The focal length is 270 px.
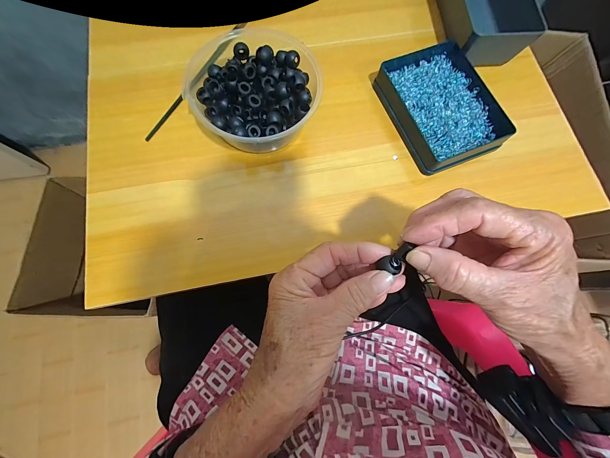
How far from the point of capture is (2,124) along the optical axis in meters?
0.783

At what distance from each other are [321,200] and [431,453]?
240 millimetres

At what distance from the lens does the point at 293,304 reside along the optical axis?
17.9 cm

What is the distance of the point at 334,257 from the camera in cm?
19.5

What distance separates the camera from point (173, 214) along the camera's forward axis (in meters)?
0.300

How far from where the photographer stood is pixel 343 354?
0.991 feet

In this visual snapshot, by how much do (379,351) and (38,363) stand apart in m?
0.944

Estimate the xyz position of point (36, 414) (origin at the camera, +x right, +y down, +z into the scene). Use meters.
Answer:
(-0.694, 0.480, 0.686)

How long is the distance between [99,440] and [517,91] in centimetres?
112.1

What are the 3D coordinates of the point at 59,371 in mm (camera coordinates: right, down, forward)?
(-657, 381, 711)

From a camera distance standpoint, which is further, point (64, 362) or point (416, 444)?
point (64, 362)

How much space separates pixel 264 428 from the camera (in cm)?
15.9

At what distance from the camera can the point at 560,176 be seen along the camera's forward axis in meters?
0.331

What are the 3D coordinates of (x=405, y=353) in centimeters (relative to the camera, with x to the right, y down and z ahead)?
(12.0, 14.9, 31.8)

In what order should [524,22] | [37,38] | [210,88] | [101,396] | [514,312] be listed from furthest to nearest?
1. [101,396]
2. [37,38]
3. [524,22]
4. [210,88]
5. [514,312]

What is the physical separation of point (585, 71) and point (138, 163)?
92.3 cm

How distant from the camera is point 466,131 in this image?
0.317 metres

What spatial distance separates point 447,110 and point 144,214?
1.237 ft

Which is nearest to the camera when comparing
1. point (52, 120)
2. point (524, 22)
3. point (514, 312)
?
point (514, 312)

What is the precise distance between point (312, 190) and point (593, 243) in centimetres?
64.9

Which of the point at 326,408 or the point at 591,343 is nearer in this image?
the point at 591,343

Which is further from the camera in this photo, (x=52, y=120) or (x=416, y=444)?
(x=52, y=120)

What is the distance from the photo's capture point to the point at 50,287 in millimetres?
601
